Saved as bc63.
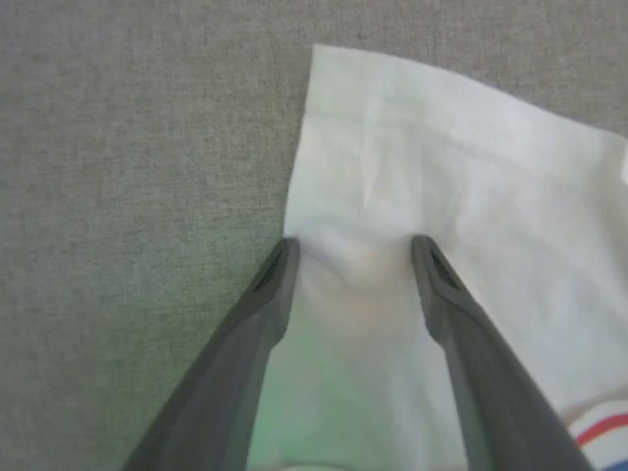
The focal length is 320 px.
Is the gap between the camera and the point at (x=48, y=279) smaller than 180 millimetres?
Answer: Yes
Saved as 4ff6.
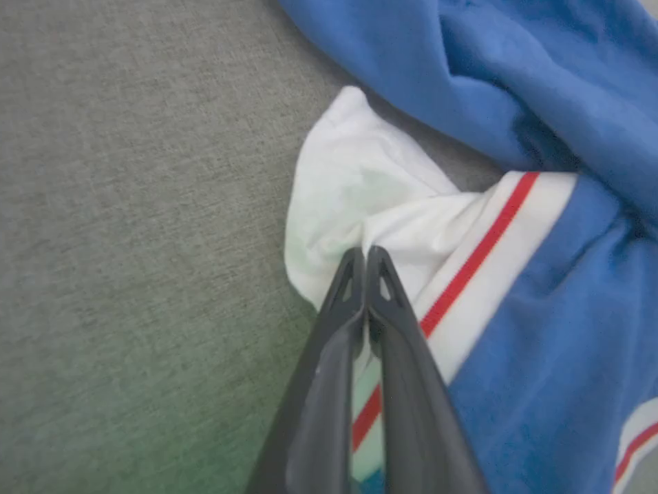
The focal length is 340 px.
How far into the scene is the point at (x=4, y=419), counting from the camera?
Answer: ~82 millimetres
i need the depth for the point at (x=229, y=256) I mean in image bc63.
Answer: ~93 millimetres
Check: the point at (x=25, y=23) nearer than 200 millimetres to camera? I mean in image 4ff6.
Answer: Yes
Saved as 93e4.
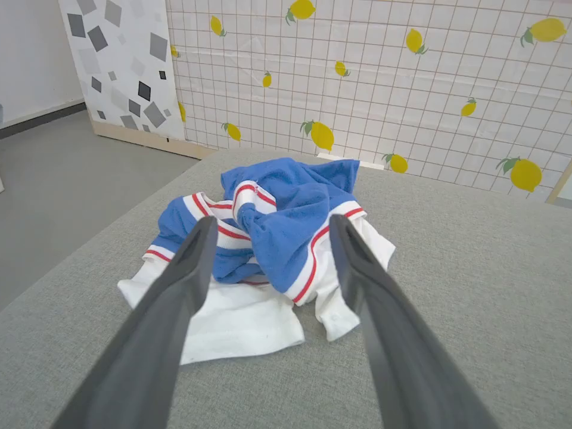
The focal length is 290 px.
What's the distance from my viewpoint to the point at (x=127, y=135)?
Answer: ~1296 millimetres
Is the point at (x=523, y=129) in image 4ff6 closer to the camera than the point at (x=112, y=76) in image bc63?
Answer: No
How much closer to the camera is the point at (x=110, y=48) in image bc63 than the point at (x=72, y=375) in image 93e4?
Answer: 109 millimetres
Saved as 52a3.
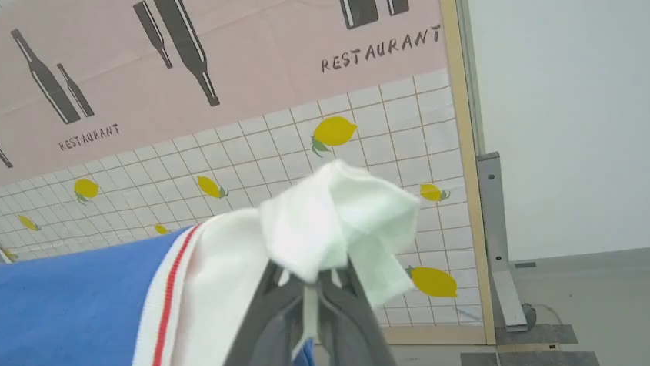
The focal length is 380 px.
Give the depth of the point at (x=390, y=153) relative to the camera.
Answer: ~649 millimetres
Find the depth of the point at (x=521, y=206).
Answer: ~857 millimetres
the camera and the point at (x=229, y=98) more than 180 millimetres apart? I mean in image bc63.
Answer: No
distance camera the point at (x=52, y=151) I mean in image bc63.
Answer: ~92 millimetres
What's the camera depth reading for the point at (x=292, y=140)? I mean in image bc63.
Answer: ~96 millimetres
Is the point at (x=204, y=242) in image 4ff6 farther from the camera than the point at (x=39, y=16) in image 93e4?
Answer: No
